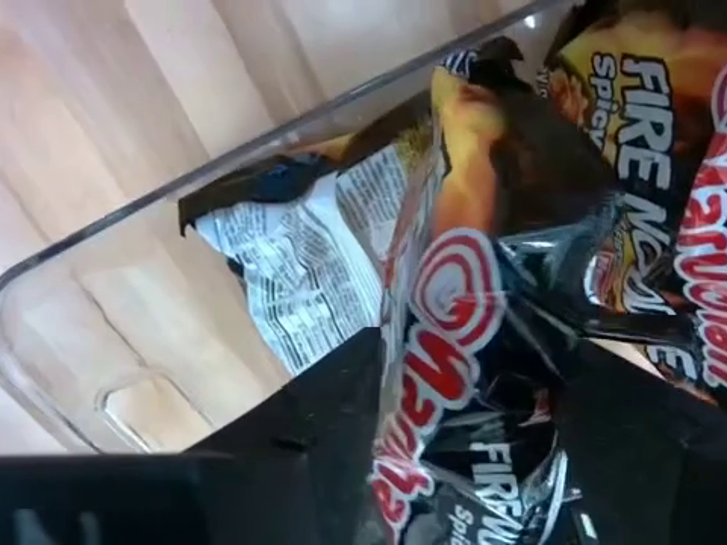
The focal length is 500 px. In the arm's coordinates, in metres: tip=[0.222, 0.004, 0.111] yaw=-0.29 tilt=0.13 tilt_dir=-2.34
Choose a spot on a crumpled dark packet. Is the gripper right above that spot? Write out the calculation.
Crumpled dark packet: pixel (462, 364)
Going straight down, the gripper lands at: (475, 355)
Error right in the picture ≈ -0.003 m
Error up in the picture ≈ 0.011 m
Picture right, in the arm's axes = (cos(yaw), sin(yaw)) = (cos(-0.29), sin(-0.29)) = (0.958, -0.286)
Picture up, in the arm's axes = (-sin(yaw), cos(yaw)) = (0.286, 0.958)
Move = error right × picture right + error up × picture up = -0.003 × (0.958, -0.286) + 0.011 × (0.286, 0.958) = (0.000, 0.011) m
Goal = tip + move = (0.222, 0.004) + (0.000, 0.011) = (0.222, 0.015) m
Length of the move = √(0.000² + 0.011²) = 0.011 m
Lined up (within 0.02 m)? 0.011 < 0.02, so yes
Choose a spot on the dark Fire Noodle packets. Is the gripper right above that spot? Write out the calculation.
Dark Fire Noodle packets: pixel (705, 259)
Going straight down, the gripper lands at: (475, 355)
Error right in the picture ≈ 0.057 m
Error up in the picture ≈ 0.012 m
Picture right, in the arm's axes = (cos(yaw), sin(yaw)) = (cos(-0.29), sin(-0.29)) = (0.958, -0.286)
Picture up, in the arm's axes = (-sin(yaw), cos(yaw)) = (0.286, 0.958)
Move = error right × picture right + error up × picture up = 0.057 × (0.958, -0.286) + 0.012 × (0.286, 0.958) = (0.058, -0.005) m
Goal = tip + move = (0.222, 0.004) + (0.058, -0.005) = (0.280, -0.001) m
Length of the move = √(0.058² + (-0.005)²) = 0.058 m
Lined up (within 0.02 m)? 0.058 ≥ 0.02, so no
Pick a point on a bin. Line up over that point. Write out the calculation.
Bin: pixel (38, 364)
Going straight down, the gripper lands at: (475, 355)
Error right in the picture ≈ -0.227 m
Error up in the picture ≈ -0.102 m
Picture right, in the arm's axes = (cos(yaw), sin(yaw)) = (cos(-0.29), sin(-0.29)) = (0.958, -0.286)
Picture up, in the arm's axes = (-sin(yaw), cos(yaw)) = (0.286, 0.958)
Move = error right × picture right + error up × picture up = -0.227 × (0.958, -0.286) + (-0.102) × (0.286, 0.958) = (-0.247, -0.033) m
Goal = tip + move = (0.222, 0.004) + (-0.247, -0.033) = (-0.025, -0.029) m
Length of the move = √((-0.247)² + (-0.033)²) = 0.249 m
Lined up before the move (within 0.02 m)? 0.249 ≥ 0.02, so no
